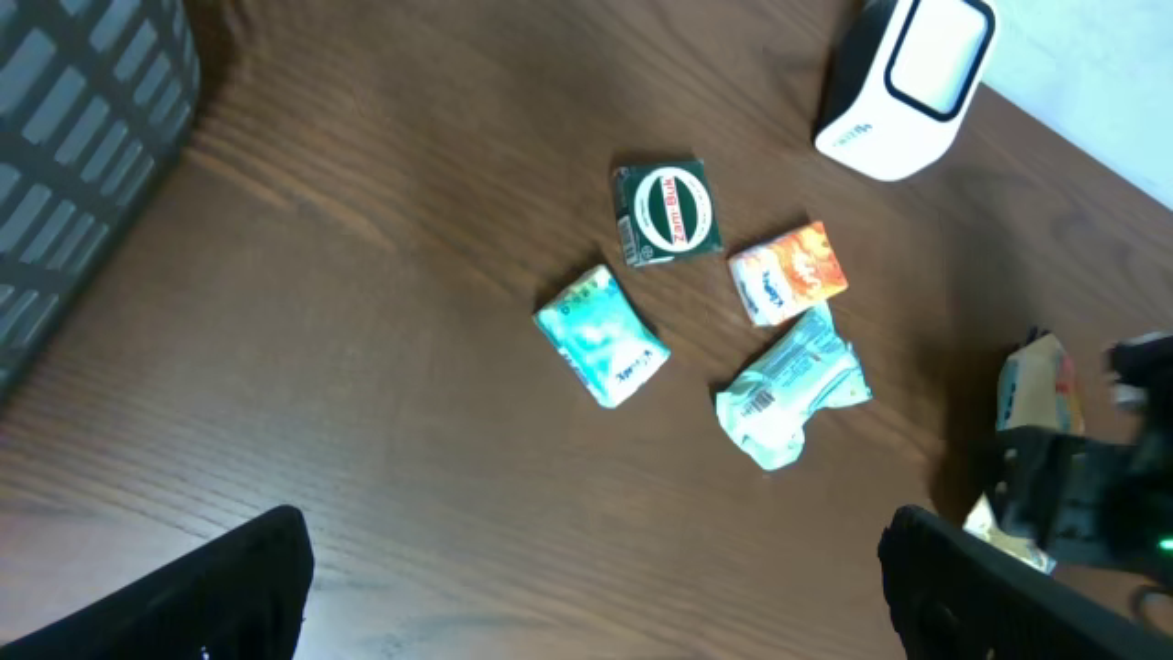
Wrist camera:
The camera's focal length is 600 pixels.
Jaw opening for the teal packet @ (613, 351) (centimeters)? About 5 cm
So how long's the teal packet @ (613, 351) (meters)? About 0.07 m
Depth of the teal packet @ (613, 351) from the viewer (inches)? About 14 in
